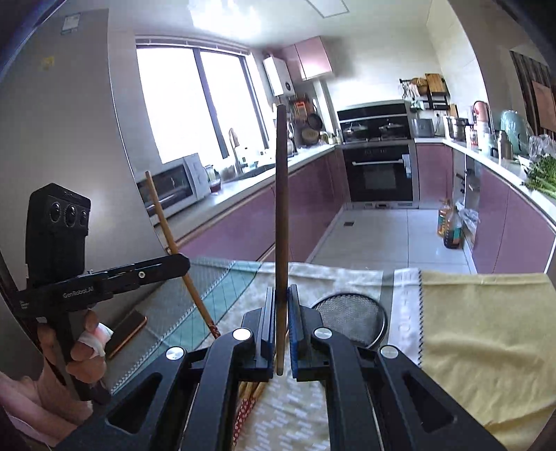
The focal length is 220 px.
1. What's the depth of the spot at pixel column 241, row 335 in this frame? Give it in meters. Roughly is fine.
0.07 m.
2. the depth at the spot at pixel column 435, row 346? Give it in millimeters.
About 193 mm.
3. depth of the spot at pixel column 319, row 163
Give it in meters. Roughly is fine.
About 1.92 m from the camera.
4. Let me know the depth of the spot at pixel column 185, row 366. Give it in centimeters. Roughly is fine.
The spot at pixel column 185, row 366 sits about 6 cm away.
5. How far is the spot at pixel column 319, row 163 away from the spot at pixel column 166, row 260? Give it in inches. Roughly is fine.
approx 76 in
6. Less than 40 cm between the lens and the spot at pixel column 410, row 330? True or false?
true
